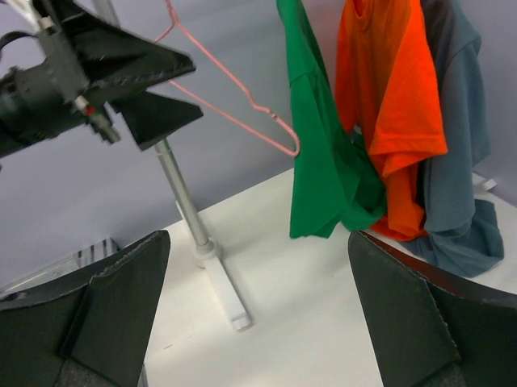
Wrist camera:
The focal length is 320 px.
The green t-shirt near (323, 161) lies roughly 227 mm from the fingertips.
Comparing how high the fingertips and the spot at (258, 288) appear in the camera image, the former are higher.
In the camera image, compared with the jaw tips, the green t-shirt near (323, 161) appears higher.
